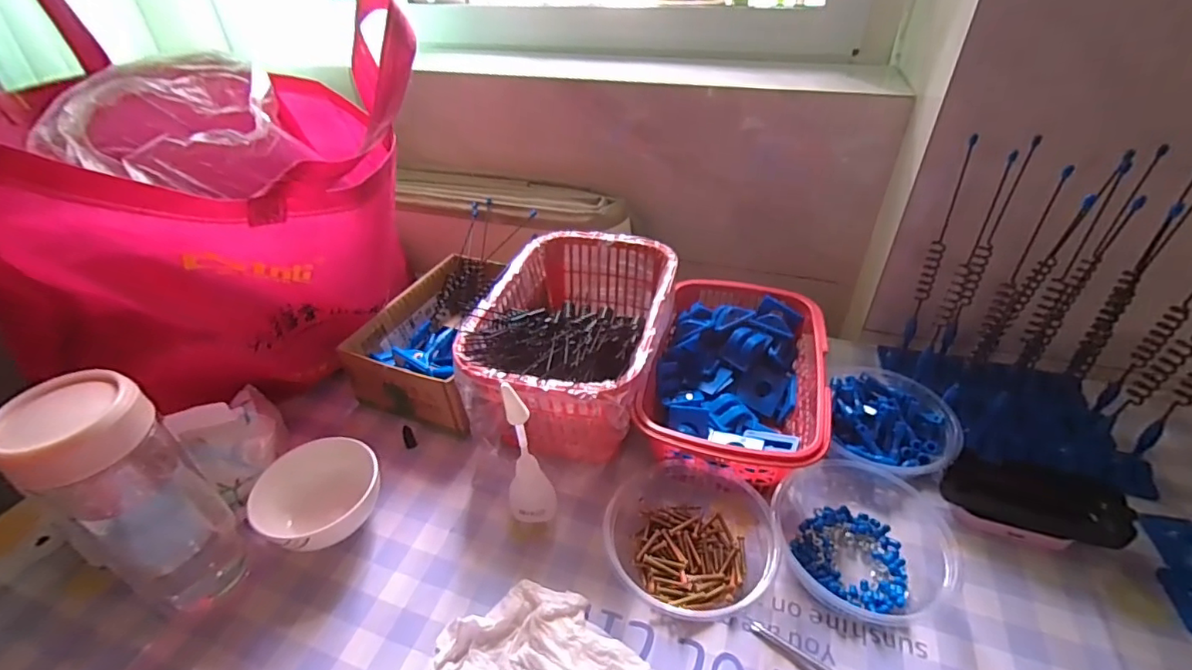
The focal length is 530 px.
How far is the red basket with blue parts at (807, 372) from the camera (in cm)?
47.8
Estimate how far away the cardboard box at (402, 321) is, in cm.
54.4
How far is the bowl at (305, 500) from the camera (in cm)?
41.4
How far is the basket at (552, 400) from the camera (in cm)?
50.0
